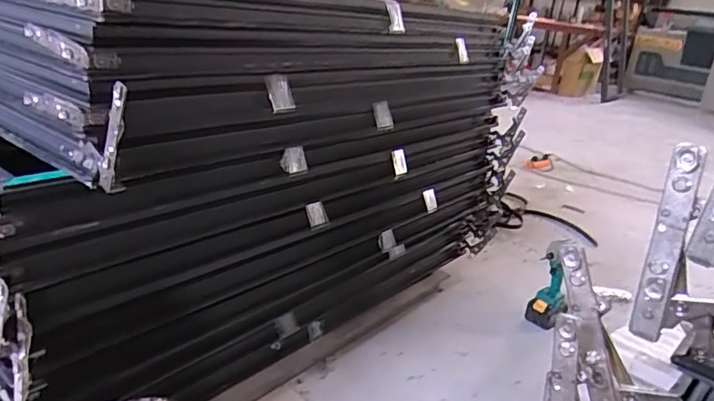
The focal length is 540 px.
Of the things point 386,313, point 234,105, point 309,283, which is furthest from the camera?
point 386,313

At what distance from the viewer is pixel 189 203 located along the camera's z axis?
2.796ft

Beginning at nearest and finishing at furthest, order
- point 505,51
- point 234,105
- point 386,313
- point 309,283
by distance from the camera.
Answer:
point 234,105, point 309,283, point 386,313, point 505,51

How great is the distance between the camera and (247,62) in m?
0.84

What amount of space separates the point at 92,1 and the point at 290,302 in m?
0.68

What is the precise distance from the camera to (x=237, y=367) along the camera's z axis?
110.7 cm

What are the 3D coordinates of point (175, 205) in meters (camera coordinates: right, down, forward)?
(-0.278, 0.007, 0.828)

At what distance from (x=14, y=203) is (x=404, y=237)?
92.4cm

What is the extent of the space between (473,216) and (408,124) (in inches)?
23.91

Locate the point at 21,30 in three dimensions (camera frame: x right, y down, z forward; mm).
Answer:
(-457, -231, 740)

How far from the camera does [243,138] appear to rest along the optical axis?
0.88 meters

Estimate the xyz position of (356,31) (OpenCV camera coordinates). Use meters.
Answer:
(-0.001, -0.329, 1.050)

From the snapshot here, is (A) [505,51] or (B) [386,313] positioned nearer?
(B) [386,313]

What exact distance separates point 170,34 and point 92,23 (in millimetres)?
103

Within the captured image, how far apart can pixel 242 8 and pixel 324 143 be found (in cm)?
30.3

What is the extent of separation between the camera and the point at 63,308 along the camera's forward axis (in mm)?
743

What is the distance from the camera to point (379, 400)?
121.3cm

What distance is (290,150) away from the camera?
968 mm

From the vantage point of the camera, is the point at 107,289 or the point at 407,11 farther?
the point at 407,11

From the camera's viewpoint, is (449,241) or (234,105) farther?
(449,241)

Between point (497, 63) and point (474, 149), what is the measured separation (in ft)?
0.85

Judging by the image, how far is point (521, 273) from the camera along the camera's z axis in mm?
1893

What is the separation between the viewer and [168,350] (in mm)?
884
